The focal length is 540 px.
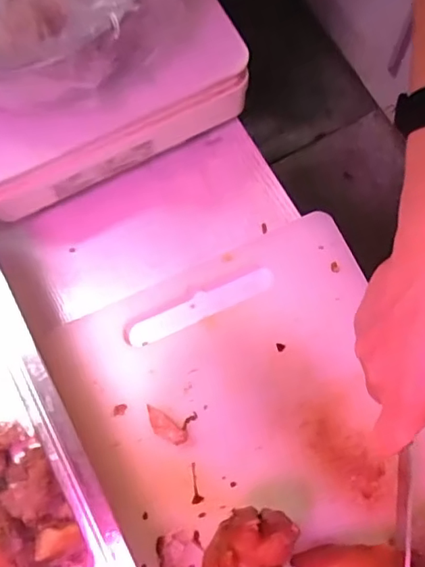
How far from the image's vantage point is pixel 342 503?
1.437 feet

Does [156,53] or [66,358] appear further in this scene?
[66,358]

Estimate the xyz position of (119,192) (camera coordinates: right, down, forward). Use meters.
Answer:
(-0.089, -0.087, 0.545)

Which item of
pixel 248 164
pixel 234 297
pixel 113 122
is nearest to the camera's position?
pixel 113 122

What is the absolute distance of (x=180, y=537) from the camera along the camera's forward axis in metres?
0.431

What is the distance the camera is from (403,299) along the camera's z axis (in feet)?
0.993

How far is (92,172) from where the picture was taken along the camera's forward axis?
0.493 m

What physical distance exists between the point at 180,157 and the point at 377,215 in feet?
3.406

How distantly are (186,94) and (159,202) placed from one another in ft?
0.373

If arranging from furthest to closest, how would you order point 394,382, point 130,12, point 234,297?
point 234,297 > point 130,12 > point 394,382

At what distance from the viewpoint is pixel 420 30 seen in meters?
0.310

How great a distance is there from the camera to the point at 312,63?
1511 millimetres

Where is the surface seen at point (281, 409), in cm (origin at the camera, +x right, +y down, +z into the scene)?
(6.2, 11.1, 46.4)

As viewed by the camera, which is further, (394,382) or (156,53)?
(156,53)

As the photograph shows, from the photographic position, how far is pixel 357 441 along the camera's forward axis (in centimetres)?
45.1

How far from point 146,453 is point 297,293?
0.645ft

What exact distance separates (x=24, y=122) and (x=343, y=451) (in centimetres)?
37.4

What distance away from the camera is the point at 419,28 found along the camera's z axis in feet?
1.019

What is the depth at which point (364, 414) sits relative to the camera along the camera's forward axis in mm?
456

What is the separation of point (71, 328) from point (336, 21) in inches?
51.65

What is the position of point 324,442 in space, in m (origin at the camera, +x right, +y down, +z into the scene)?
(0.098, 0.139, 0.454)

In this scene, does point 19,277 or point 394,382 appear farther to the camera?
point 19,277

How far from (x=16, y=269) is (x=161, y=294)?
0.138 meters
